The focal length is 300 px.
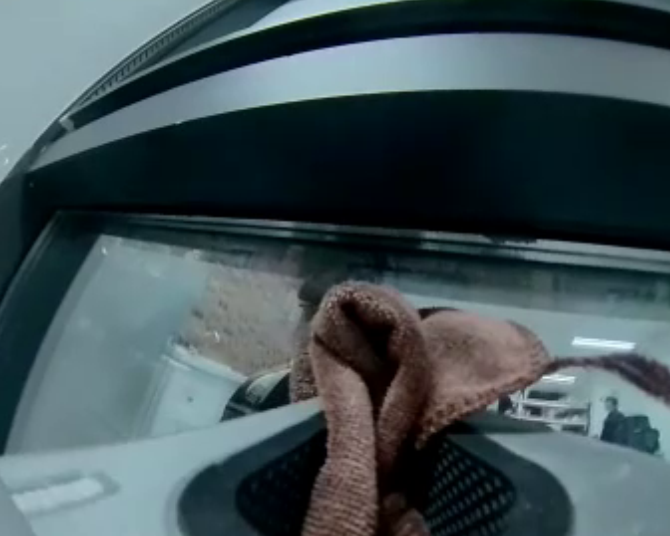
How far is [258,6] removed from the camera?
24.38 inches

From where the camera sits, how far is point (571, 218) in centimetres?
11.7

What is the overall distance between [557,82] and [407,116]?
58 millimetres

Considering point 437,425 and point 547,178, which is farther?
point 547,178

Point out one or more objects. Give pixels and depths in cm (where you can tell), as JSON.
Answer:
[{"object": "glass", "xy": [164, 313]}, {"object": "cloth", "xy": [365, 431], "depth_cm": 8.3}]

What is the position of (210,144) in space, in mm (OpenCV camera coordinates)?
(-76, -72, 169)

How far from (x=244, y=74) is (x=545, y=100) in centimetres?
16.7

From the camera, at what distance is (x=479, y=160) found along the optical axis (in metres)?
0.11

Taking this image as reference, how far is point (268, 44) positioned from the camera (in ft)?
0.61

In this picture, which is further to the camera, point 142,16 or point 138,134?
point 142,16

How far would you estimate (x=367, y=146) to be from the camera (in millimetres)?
131

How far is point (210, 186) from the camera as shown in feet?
0.69

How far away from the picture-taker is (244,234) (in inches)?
9.64

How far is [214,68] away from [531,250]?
0.894 feet

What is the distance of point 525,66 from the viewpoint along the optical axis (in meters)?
0.08

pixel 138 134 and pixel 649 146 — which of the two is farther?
pixel 138 134

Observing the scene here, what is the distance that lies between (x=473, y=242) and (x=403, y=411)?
0.10 m

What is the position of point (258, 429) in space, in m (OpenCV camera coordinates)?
(-0.023, 0.045, 0.081)
